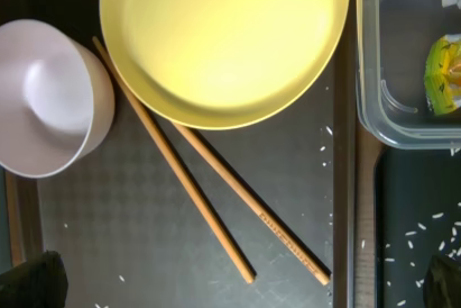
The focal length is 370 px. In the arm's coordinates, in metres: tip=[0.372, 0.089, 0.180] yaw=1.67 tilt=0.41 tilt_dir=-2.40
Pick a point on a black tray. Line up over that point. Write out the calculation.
Black tray: at (135, 234)
Where the gripper would land: (304, 175)
Gap right in the image: about -0.147 m
Gap up in the image: about -0.061 m
Image right, in the arm's axes = (cos(yaw), sin(yaw)) = (cos(1.67), sin(1.67)) = (-0.099, 0.995)
Image up, in the arm's axes = (-sin(yaw), cos(yaw)) = (-0.995, -0.099)
Move = gap right * image right + gap up * image up = -0.147 * (-0.099, 0.995) + (-0.061) * (-0.995, -0.099) = (0.075, -0.140) m
New position = tip + move = (0.372, 0.089) + (0.075, -0.140) = (0.447, -0.051) m
Length of the move = sqrt(0.075^2 + (-0.140)^2) = 0.159 m
Lined up already (within 0.02 m)? 0.159 >= 0.02, so no
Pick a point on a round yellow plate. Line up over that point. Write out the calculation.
Round yellow plate: at (222, 19)
Where the gripper would land: (304, 175)
Gap right in the image: about -0.064 m
Gap up in the image: about 0.117 m
Image right, in the arm's axes = (cos(yaw), sin(yaw)) = (cos(1.67), sin(1.67)) = (-0.099, 0.995)
Image up, in the arm's axes = (-sin(yaw), cos(yaw)) = (-0.995, -0.099)
Move = gap right * image right + gap up * image up = -0.064 * (-0.099, 0.995) + 0.117 * (-0.995, -0.099) = (-0.110, -0.075) m
New position = tip + move = (0.372, 0.089) + (-0.110, -0.075) = (0.262, 0.014) m
Length of the move = sqrt((-0.110)^2 + (-0.075)^2) = 0.133 m
Lined up already (within 0.02 m)? 0.133 >= 0.02, so no
